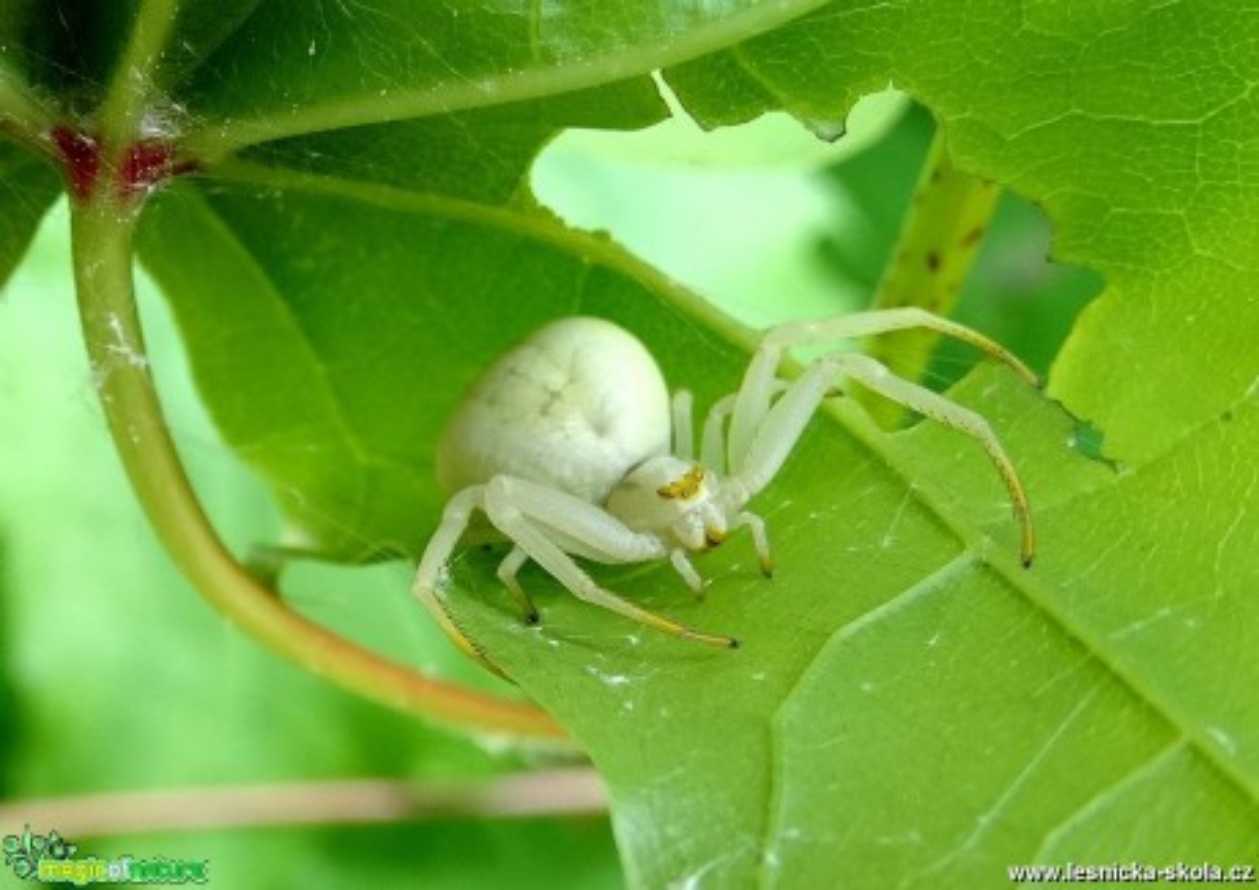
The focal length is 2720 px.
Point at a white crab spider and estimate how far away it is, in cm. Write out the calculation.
Location: (639, 458)
Edges: (447, 507), (1027, 371)
Size in pixels = sqrt((1027 - 447)^2 + (507 - 371)^2) = 596 px
True size: about 1.7 cm
Distance from the camera = focal length * true size / size in pixels = 2720 * 1.7 / 596 = 7.8 cm
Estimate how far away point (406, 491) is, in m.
0.084
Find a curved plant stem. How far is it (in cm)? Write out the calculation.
Location: (192, 524)
Edges: (72, 206), (537, 738)
Size in pixels = sqrt((537 - 72)^2 + (738 - 206)^2) = 707 px
True size: about 1.9 cm
Distance from the camera = focal length * true size / size in pixels = 2720 * 1.9 / 707 = 7.3 cm
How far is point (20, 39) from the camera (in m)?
0.070
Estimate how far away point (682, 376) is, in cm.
8.2
